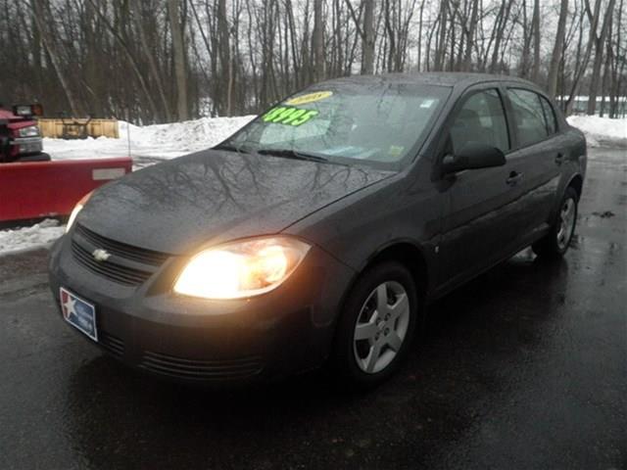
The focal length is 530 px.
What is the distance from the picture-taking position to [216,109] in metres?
35.0

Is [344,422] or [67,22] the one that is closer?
[344,422]

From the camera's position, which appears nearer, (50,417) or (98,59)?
(50,417)

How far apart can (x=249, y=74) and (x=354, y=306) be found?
137 ft

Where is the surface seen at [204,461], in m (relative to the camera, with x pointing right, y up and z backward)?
(-0.46, -0.96, -2.26)

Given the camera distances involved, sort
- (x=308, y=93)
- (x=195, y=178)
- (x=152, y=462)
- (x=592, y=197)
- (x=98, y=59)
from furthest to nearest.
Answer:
(x=98, y=59) → (x=592, y=197) → (x=308, y=93) → (x=195, y=178) → (x=152, y=462)

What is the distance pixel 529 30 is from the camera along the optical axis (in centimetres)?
3862

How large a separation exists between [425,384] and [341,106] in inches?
75.1

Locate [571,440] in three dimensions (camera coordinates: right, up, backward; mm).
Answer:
(1183, -940, -2438)

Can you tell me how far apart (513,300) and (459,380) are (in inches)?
57.0

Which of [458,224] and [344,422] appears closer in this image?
[344,422]

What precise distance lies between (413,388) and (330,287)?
91cm

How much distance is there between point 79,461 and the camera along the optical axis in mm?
2268

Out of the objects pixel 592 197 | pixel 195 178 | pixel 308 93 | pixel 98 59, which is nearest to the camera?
pixel 195 178

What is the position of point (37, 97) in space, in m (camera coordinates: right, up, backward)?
(-15.50, 7.73, -29.89)

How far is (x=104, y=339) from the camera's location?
7.90ft

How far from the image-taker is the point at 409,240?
2.79 m

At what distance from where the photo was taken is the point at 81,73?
2955cm

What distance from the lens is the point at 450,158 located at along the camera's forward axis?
3.08 m

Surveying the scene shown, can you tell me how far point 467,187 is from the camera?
3270 mm

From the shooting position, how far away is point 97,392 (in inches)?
109

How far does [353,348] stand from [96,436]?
1250 millimetres

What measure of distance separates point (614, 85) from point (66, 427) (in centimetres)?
5019
